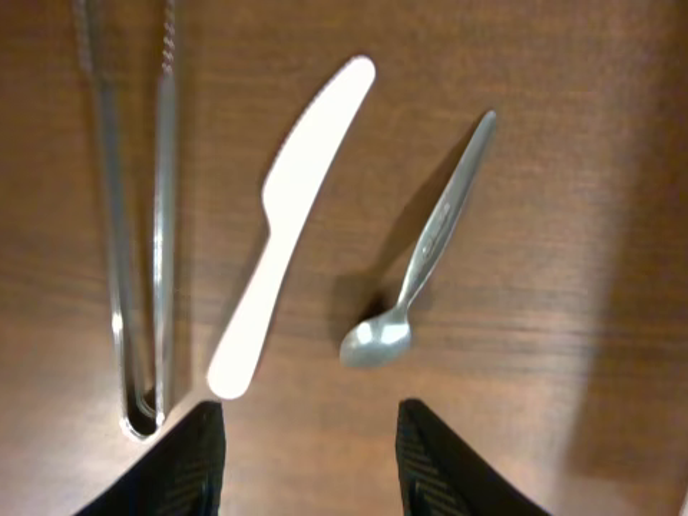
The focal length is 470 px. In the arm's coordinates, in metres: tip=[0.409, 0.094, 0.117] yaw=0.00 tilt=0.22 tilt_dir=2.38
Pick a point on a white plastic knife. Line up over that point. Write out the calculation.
White plastic knife: pixel (307, 152)
Spot straight below the gripper: (356, 252)
Gap right in the picture ~ -0.023 m
Gap up in the picture ~ 0.044 m
Picture right, in the arm's axes = (cos(yaw), sin(yaw)) = (cos(0.00), sin(0.00)) = (1.000, 0.000)
Picture up, in the arm's axes = (-sin(yaw), cos(yaw)) = (0.000, 1.000)
Move = gap right * picture right + gap up * picture up = -0.023 * (1.000, 0.000) + 0.044 * (0.000, 1.000) = (-0.023, 0.044) m
New position = tip + move = (0.409, 0.094) + (-0.023, 0.044) = (0.386, 0.138) m
Length of the move = sqrt((-0.023)**2 + 0.044**2) = 0.050 m
Already lined up (within 0.02 m)? 0.050 >= 0.02, so no
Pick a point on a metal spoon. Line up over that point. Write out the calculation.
Metal spoon: pixel (377, 341)
Spot straight below the gripper: (356, 252)
Gap right in the picture ~ 0.012 m
Gap up in the picture ~ -0.041 m
Picture right, in the arm's axes = (cos(yaw), sin(yaw)) = (cos(0.00), sin(0.00)) = (1.000, 0.000)
Picture up, in the arm's axes = (-sin(yaw), cos(yaw)) = (0.000, 1.000)
Move = gap right * picture right + gap up * picture up = 0.012 * (1.000, 0.000) + (-0.041) * (0.000, 1.000) = (0.012, -0.041) m
New position = tip + move = (0.409, 0.094) + (0.012, -0.041) = (0.421, 0.053) m
Length of the move = sqrt(0.012**2 + (-0.041)**2) = 0.043 m
Already lined up (within 0.02 m)? 0.043 >= 0.02, so no
